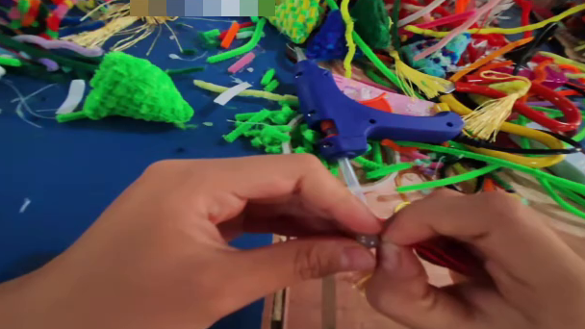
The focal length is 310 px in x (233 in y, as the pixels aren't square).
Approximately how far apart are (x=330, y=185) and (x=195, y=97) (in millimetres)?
165

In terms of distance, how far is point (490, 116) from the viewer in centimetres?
24.2

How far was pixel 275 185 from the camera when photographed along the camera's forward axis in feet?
0.303

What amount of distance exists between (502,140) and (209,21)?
0.984ft

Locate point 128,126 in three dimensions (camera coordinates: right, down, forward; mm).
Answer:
(-105, -33, 198)

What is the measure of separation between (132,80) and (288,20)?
0.542 feet

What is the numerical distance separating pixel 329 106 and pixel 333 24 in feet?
0.396

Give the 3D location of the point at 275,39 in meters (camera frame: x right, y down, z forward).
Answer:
(-0.016, -0.155, 0.280)

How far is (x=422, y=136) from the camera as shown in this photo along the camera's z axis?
21.2 cm

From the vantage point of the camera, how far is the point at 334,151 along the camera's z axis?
19.1 cm

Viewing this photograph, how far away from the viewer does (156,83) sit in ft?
0.590

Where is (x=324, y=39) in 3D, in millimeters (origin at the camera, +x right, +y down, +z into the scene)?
(28, -144, 260)

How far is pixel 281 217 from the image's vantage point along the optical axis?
0.396 feet

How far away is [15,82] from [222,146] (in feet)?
0.485

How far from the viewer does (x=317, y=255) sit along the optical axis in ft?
0.323

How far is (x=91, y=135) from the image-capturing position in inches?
7.49

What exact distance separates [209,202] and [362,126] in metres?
0.139

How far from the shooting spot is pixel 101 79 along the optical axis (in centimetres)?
16.8
